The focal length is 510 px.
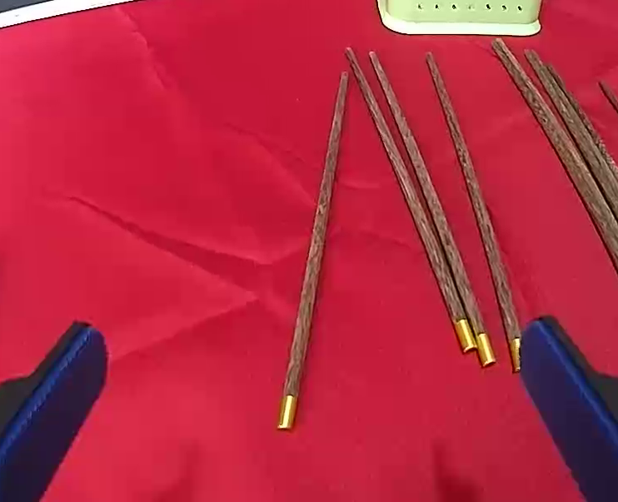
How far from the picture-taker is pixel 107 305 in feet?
0.881

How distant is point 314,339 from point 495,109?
0.689ft

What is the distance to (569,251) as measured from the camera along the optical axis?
26.9 cm

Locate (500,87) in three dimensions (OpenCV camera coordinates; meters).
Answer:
(0.143, -0.118, 0.349)

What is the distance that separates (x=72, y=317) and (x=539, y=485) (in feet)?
0.830

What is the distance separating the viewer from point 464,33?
39.0cm

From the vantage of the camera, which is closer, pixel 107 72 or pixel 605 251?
pixel 605 251

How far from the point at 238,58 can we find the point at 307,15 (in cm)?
8.3

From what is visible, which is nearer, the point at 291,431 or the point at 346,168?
the point at 291,431

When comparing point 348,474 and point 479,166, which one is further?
point 479,166

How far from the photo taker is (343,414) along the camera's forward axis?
9.10 inches

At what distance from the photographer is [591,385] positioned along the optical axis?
0.083m

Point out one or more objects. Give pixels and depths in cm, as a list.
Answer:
- red tablecloth [144,168]: 32.4 cm

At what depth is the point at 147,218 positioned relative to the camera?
0.300m

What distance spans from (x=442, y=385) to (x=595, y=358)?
84 mm

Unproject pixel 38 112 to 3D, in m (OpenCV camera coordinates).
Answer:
(-0.221, -0.107, 0.366)

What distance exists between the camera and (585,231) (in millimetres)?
275

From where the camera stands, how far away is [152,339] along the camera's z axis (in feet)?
0.841
